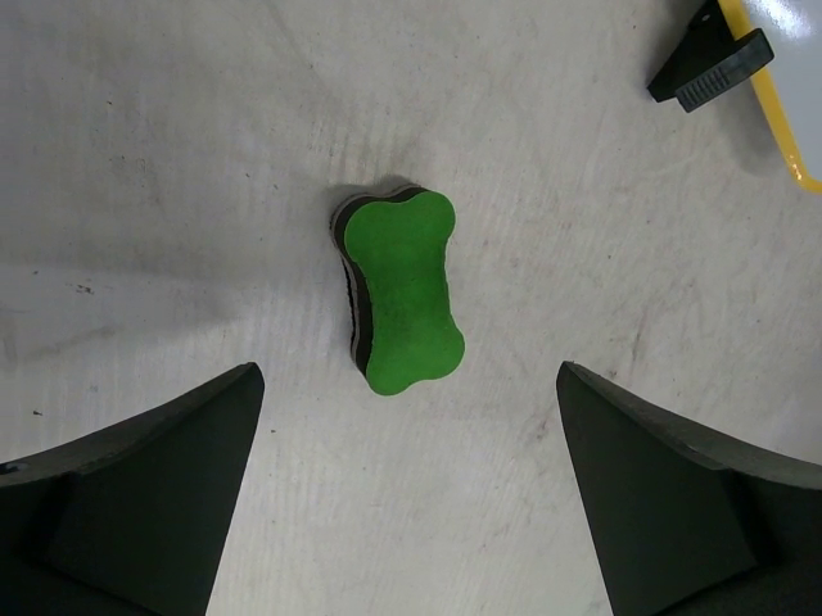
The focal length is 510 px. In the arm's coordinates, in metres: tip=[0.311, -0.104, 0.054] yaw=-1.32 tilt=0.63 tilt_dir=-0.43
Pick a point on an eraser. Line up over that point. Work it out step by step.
Eraser: pixel (401, 291)
Going straight down, the gripper lands at: (374, 336)
Error right in the picture ≈ 0.010 m
Error up in the picture ≈ 0.015 m
Picture right, in the arm's axes = (cos(yaw), sin(yaw)) = (cos(-1.32), sin(-1.32)) = (0.248, -0.969)
Picture up, in the arm's axes = (-sin(yaw), cos(yaw)) = (0.969, 0.248)
Move = error right × picture right + error up × picture up = 0.010 × (0.248, -0.969) + 0.015 × (0.969, 0.248) = (0.017, -0.006) m
Target = tip + move = (0.311, -0.104) + (0.017, -0.006) = (0.328, -0.110) m
Length of the move = √(0.017² + (-0.006)²) = 0.018 m
Lined up before moving (within 0.02 m)? 0.018 < 0.02, so yes
